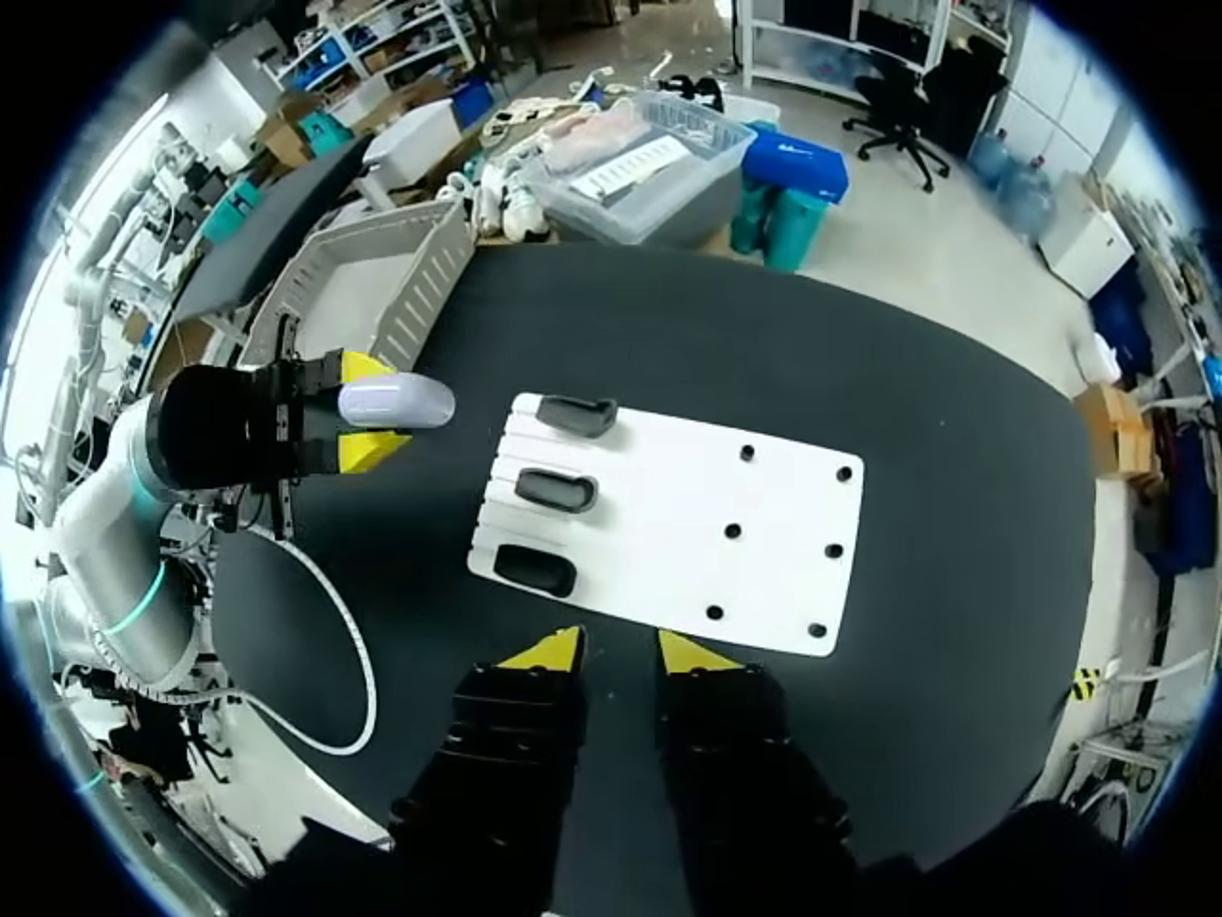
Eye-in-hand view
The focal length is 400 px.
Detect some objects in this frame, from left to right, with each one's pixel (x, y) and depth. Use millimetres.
- gray plastic crate: [377, 285], 439 mm
- white board with holes: [694, 528], 291 mm
- clear plastic bin: [718, 146], 532 mm
- blue box: [785, 161], 806 mm

